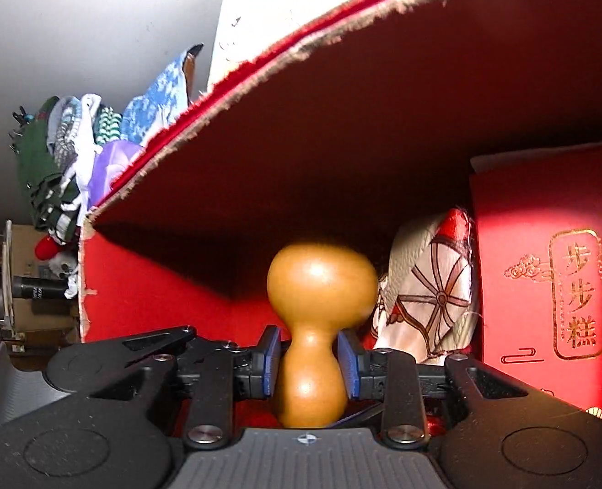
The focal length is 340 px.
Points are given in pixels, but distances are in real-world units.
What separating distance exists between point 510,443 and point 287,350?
9.3 cm

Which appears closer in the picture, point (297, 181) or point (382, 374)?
point (382, 374)

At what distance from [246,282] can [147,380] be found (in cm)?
19.5

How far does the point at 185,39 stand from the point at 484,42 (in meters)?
0.632

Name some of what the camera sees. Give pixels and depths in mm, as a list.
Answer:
- red carton [568, 284]: 94 mm
- gourd [314, 315]: 127 mm
- red box [399, 91]: 91 mm
- patterned fabric pouch [433, 301]: 124 mm

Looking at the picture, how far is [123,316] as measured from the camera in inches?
8.01

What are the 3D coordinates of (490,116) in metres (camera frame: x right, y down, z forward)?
(0.065, -0.045, 0.099)

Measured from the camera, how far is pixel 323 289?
0.127 meters

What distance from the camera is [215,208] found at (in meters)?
0.187

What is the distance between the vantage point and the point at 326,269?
5.08 inches

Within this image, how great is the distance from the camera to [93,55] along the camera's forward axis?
1.699 ft

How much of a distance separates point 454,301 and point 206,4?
0.589m

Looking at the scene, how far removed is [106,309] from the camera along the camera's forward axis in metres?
0.195

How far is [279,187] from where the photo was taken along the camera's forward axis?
0.162 meters

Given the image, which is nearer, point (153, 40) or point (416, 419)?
point (416, 419)

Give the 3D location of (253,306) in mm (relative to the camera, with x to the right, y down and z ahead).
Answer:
(-37, 48, 261)

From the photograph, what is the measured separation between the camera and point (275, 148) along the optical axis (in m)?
0.126

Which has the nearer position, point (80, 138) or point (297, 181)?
point (297, 181)
